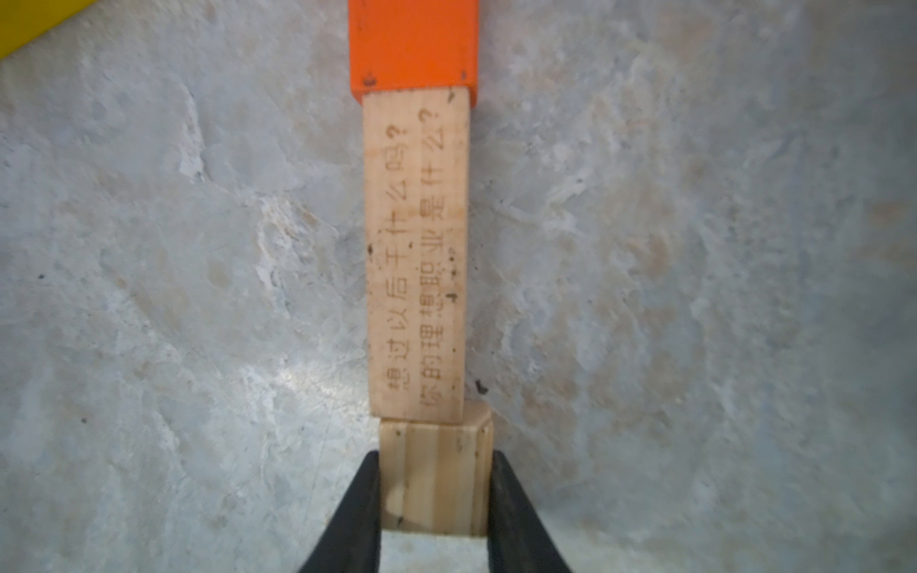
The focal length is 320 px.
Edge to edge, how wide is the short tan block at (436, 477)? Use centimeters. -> 2.9 centimeters
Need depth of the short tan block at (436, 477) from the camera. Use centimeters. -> 8.4 centimeters
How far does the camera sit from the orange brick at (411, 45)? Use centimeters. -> 7.2 centimeters
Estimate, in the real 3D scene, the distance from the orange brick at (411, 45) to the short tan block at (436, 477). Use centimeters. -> 9.8 centimeters
